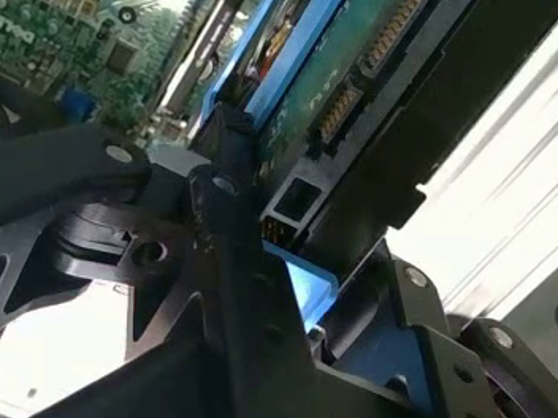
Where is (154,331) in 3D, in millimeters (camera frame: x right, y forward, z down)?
(-21, 105, 21)

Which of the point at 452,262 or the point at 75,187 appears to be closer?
the point at 75,187

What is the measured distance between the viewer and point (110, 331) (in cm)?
58.5

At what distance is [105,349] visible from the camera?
1.958 ft

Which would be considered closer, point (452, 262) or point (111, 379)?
point (111, 379)

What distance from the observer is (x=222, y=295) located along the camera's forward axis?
3.30 inches

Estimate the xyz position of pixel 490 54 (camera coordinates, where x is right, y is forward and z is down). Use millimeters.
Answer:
(35, 106, -26)

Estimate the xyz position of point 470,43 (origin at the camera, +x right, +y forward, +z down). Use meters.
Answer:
(0.031, 0.105, -0.027)

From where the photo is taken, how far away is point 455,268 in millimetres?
557

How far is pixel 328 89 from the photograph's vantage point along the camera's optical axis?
0.12 metres

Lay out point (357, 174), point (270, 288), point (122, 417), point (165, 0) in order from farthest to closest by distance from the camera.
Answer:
point (165, 0)
point (357, 174)
point (270, 288)
point (122, 417)

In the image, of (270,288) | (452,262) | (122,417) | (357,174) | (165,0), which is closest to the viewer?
(122,417)

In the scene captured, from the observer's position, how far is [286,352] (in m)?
0.08

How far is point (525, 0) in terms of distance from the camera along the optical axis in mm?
101

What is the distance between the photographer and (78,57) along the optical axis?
0.42 metres

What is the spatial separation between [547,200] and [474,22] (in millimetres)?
458

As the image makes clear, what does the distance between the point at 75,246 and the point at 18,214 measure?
2.1 cm

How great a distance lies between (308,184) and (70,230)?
1.77 inches

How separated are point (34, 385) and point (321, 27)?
1.948 ft

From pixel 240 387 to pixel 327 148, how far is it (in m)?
0.06

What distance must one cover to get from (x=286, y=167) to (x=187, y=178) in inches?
0.74

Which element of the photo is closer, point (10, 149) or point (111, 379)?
point (111, 379)

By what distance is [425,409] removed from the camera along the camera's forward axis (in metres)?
0.09
